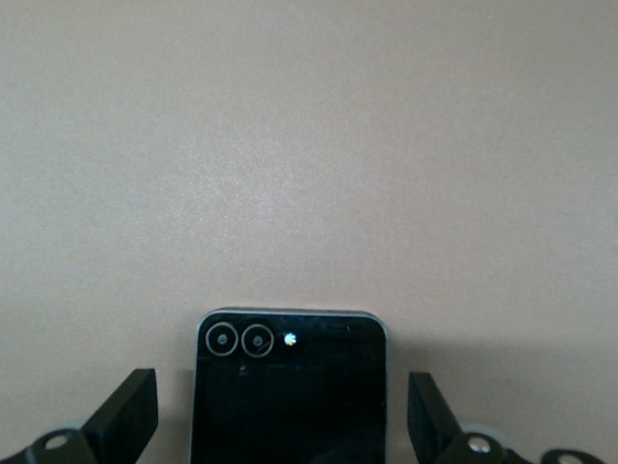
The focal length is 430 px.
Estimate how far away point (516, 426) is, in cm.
16.9
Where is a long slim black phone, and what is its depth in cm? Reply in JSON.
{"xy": [291, 380], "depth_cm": 16.0}
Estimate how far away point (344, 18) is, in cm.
19.1
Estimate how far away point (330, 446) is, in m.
0.158
